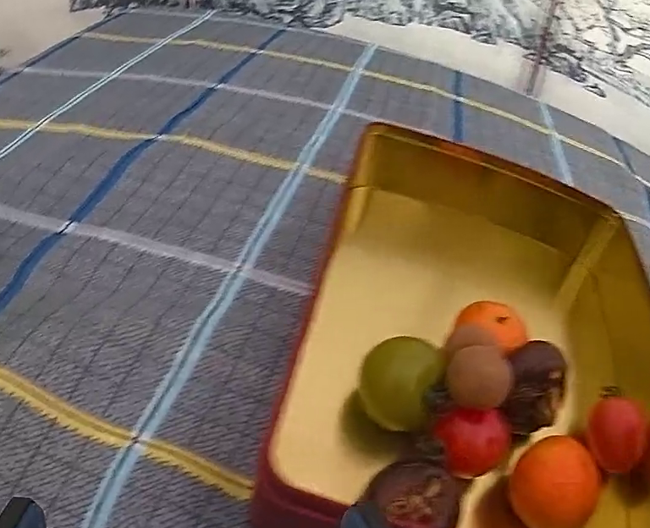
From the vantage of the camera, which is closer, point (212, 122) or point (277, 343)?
point (277, 343)

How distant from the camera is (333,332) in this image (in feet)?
0.790

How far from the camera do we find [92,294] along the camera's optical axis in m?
0.233

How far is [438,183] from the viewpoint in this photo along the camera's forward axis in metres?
0.323

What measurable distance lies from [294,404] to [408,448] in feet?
0.168

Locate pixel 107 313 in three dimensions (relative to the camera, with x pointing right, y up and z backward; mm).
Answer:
(-100, -21, -224)

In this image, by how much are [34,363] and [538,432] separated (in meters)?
0.233

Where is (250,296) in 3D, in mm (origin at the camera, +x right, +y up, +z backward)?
(-36, -16, -249)

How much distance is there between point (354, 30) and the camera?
68.4 centimetres

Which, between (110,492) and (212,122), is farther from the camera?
(212,122)

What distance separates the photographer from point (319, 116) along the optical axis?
1.347 ft

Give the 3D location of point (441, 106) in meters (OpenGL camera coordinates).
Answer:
(0.117, 0.153, -0.479)

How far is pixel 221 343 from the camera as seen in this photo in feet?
0.738

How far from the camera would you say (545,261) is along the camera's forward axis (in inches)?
12.67

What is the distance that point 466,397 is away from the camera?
0.597 feet

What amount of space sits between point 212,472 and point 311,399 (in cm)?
5.3

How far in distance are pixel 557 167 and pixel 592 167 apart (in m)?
0.062

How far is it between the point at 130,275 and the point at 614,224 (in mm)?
291

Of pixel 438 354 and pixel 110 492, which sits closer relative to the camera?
pixel 110 492

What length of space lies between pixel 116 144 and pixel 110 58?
192 millimetres

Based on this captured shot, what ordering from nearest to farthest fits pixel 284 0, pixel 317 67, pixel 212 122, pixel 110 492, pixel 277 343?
1. pixel 110 492
2. pixel 277 343
3. pixel 212 122
4. pixel 317 67
5. pixel 284 0

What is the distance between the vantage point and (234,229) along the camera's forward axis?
0.938 ft

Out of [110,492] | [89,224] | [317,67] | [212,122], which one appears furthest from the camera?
[317,67]
